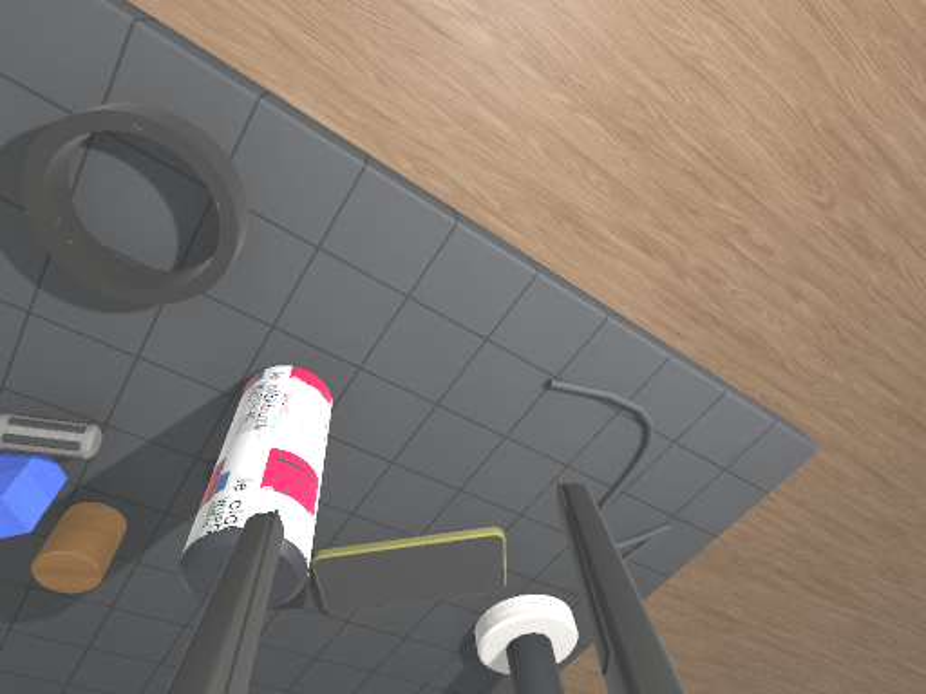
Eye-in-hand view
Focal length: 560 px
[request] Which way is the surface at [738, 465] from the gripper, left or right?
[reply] Right!
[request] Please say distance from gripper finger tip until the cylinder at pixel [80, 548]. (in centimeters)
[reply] 32.6 centimeters in a straight line.
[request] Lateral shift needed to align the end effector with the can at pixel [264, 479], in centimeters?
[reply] 7.4 centimeters left or so.
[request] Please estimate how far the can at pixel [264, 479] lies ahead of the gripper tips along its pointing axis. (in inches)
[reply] The can at pixel [264, 479] is 3.8 inches ahead.
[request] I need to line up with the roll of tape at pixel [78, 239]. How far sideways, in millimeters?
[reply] It's 168 millimeters left.
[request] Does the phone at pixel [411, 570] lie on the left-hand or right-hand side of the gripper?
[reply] Confirmed: left.
